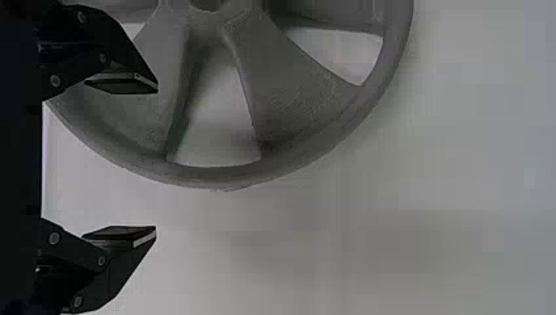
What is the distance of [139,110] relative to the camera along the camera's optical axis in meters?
0.222

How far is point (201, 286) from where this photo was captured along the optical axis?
244 mm

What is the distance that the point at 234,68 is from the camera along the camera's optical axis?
0.252 m

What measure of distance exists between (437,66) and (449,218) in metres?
0.134

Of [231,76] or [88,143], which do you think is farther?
[231,76]

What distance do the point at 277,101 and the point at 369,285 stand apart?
0.173 metres

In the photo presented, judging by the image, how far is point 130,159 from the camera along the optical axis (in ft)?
0.640

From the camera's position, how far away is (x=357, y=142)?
0.811 feet

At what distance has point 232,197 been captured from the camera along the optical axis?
24.7 cm

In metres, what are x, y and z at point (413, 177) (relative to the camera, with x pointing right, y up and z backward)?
(0.116, -0.015, -0.244)

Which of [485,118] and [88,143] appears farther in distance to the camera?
[485,118]

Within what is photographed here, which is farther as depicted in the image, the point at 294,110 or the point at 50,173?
the point at 50,173

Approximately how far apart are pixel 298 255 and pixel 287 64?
16.0 cm

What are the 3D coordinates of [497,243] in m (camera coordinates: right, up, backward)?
(0.186, -0.071, -0.239)

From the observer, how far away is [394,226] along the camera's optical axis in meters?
0.242

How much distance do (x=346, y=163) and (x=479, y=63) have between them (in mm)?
148

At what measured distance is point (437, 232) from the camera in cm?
24.1

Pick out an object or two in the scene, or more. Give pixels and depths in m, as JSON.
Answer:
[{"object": "wheel", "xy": [287, 99], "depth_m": 0.229}]
